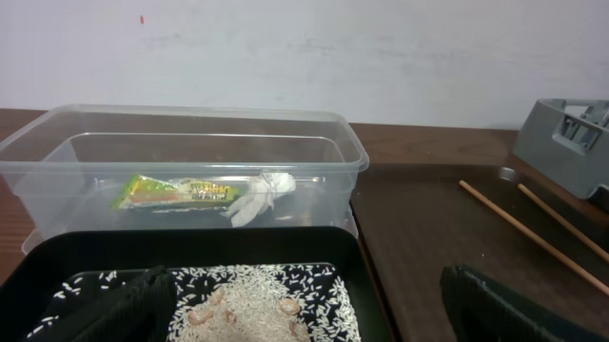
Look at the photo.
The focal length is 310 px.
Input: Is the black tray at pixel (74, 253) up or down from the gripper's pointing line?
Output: down
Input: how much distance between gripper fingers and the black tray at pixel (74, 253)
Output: around 26 centimeters
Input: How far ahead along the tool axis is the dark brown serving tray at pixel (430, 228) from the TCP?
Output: around 23 centimeters
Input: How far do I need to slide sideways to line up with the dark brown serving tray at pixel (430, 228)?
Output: right: 15 centimeters
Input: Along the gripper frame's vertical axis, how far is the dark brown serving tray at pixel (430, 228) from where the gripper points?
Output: down: 15 centimeters
